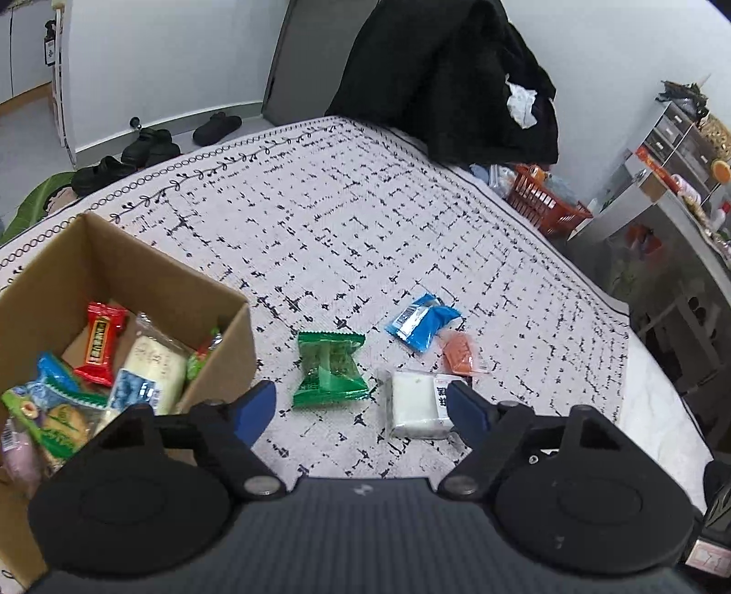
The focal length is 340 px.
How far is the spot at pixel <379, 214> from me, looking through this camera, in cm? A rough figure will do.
40
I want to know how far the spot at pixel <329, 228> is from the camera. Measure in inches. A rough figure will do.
14
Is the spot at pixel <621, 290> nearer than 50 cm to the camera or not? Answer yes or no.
No
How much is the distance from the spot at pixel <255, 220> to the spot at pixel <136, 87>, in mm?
1101
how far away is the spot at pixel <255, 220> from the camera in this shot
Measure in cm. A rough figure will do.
34
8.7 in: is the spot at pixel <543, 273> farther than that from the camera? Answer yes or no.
Yes
